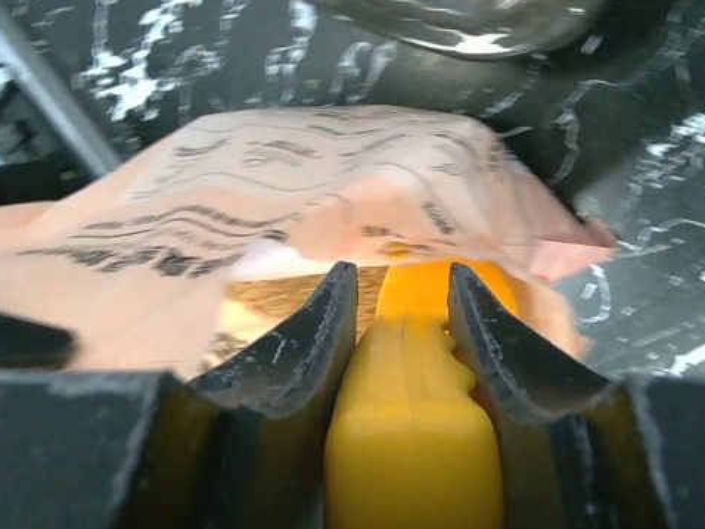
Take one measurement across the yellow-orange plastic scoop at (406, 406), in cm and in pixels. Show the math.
Real span ≈ 2.0 cm
Opposite edges: (335, 406), (480, 406)
Span in pixels = 480 − 335 = 145 px
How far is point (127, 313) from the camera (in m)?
0.163
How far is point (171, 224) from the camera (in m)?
0.205
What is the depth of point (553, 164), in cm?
33.4
